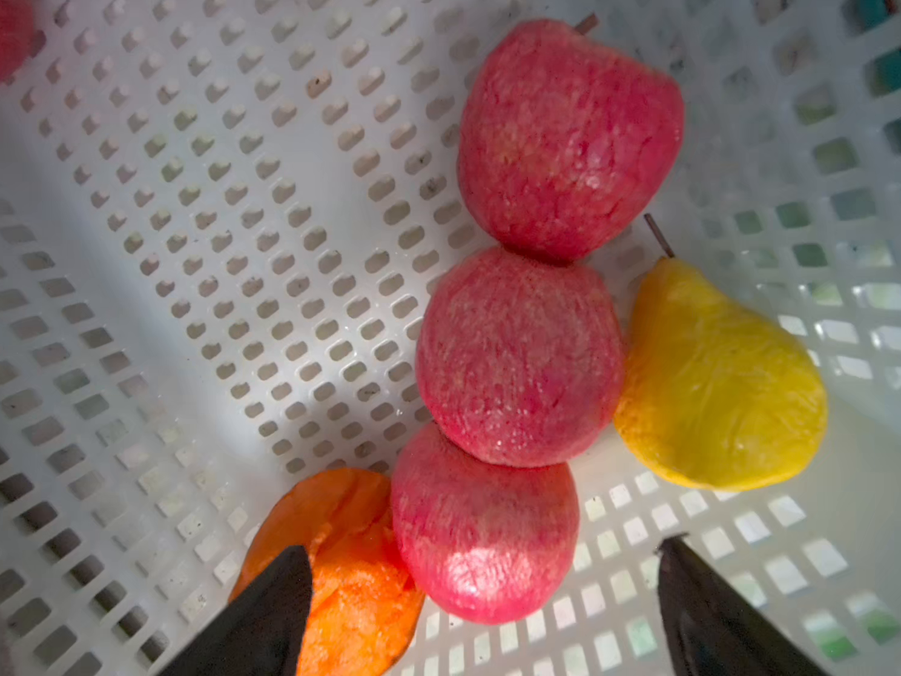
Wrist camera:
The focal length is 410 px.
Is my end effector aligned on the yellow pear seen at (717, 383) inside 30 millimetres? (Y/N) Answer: N
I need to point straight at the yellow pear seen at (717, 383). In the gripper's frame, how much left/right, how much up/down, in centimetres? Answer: 6.1 right / 3.0 up
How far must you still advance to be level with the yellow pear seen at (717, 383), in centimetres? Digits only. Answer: 2.3
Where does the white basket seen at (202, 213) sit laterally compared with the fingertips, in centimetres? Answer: 10.3 left
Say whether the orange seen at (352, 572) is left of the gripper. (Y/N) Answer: Y
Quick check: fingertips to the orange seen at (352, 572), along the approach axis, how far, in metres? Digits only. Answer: 0.017
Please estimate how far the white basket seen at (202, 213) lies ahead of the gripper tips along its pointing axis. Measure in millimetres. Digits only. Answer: 98
